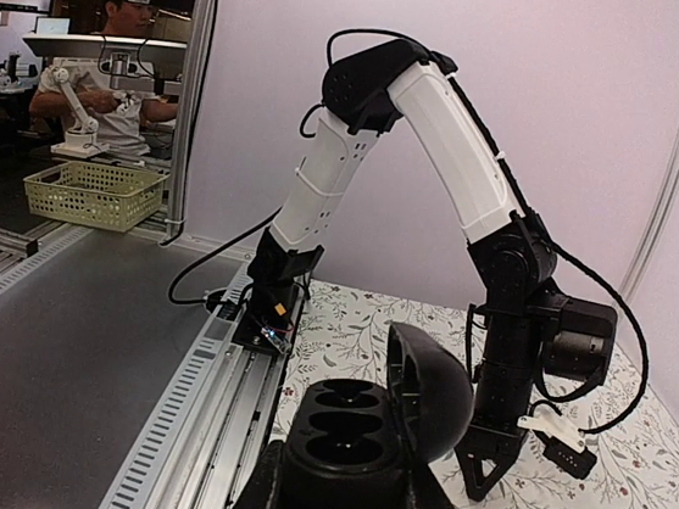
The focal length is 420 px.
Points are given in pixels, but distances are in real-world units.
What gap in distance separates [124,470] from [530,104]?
33.10 inches

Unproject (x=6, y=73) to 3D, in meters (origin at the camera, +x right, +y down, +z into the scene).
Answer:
(-2.718, -1.458, 2.405)

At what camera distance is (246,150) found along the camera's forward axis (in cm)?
76.3

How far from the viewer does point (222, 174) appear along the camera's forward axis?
2.574 ft

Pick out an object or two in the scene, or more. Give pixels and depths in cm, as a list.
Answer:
- opened charging case (352, 436): 8.8 cm

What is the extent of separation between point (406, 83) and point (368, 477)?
1.213ft

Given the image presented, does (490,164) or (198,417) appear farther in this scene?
(198,417)

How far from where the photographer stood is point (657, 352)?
0.679 metres

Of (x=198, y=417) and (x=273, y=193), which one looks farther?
(x=273, y=193)

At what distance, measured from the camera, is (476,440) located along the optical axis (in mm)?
347

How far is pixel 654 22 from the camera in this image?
0.594 metres

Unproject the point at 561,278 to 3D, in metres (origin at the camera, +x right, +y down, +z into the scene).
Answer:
(0.492, 0.055, 0.833)

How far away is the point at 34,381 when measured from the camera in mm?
388

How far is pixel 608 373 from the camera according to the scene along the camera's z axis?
674 millimetres

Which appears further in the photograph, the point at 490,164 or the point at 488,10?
the point at 488,10

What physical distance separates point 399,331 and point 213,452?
0.361 metres

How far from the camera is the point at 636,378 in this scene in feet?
2.194

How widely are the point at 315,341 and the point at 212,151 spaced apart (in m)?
0.420
